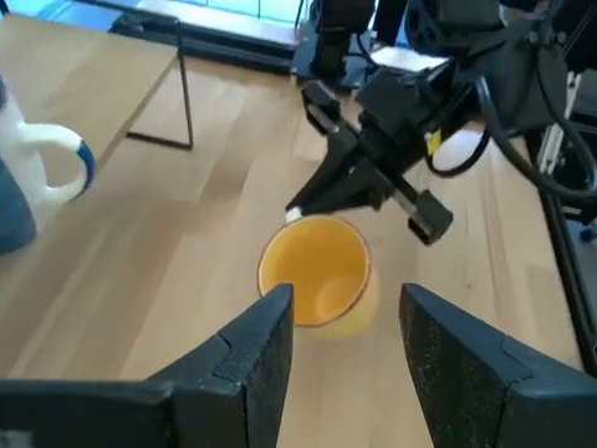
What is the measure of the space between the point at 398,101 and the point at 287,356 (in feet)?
0.83

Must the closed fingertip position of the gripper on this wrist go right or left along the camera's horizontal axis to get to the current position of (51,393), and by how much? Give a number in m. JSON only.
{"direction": "left", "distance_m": 0.035}

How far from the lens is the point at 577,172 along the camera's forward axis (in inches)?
27.93

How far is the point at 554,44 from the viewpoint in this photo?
0.29m

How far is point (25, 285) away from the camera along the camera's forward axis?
1.366ft

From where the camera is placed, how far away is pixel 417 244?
0.50 meters

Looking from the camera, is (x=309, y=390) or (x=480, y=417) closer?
(x=480, y=417)

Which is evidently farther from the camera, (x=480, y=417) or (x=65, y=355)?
(x=65, y=355)

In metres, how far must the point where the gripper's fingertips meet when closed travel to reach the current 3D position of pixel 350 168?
0.26

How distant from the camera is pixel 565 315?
0.47 metres

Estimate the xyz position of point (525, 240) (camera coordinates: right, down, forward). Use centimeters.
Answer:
(30.5, 2.2, 53.0)

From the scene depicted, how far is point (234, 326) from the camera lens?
78 mm

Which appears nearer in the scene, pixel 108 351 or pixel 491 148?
pixel 108 351

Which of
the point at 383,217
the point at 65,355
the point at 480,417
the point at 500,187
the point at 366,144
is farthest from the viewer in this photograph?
the point at 500,187

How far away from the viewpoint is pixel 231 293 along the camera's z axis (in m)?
0.44

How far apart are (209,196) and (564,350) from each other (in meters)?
0.45

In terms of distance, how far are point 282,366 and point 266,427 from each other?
1.5cm

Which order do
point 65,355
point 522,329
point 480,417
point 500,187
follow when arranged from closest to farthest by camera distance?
point 480,417 → point 65,355 → point 522,329 → point 500,187

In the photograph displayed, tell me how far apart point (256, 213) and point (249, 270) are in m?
0.08

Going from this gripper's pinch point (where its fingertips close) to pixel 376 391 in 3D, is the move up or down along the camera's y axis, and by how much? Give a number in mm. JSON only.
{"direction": "down", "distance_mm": 143}

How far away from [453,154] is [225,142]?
13.66 inches

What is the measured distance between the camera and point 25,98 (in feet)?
1.22

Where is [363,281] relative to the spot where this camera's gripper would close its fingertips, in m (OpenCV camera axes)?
(0.032, 0.019, 0.163)

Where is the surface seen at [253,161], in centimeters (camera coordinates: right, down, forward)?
(-6.3, -8.7, 56.3)

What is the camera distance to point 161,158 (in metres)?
0.55

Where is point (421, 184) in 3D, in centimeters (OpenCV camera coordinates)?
(17.5, -5.6, 57.1)

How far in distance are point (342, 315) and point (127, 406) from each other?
0.24m
